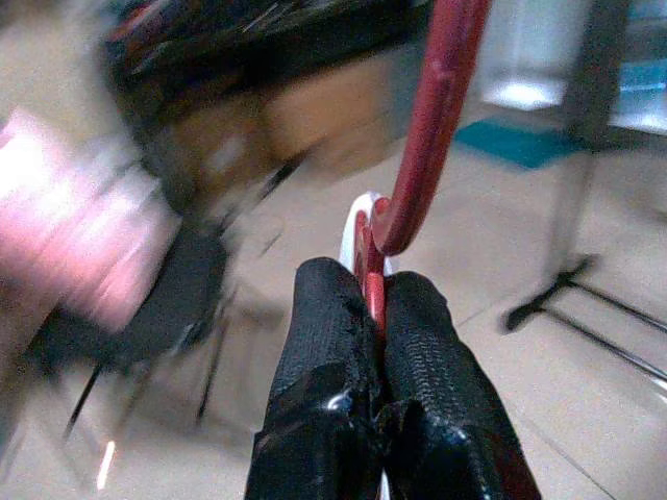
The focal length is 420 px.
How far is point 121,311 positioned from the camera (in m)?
0.821

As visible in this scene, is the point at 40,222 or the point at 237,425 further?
the point at 237,425

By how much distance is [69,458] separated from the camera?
1.013 metres

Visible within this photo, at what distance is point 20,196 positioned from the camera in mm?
721

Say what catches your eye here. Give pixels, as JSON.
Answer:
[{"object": "red hanger", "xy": [438, 104]}]

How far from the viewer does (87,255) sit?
781 mm

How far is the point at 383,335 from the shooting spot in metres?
0.073

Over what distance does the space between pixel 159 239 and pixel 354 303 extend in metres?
0.934

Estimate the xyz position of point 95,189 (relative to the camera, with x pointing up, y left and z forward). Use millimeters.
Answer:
(108, 467, 822)

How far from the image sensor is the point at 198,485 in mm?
882

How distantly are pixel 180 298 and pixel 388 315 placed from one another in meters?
0.825

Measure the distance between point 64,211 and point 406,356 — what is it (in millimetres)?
859

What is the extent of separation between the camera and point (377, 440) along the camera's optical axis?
0.202ft

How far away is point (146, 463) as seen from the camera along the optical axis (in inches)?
37.55

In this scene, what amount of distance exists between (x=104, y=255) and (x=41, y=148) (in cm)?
22.7

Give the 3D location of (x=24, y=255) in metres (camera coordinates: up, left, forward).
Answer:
(-0.020, 0.546, 0.741)
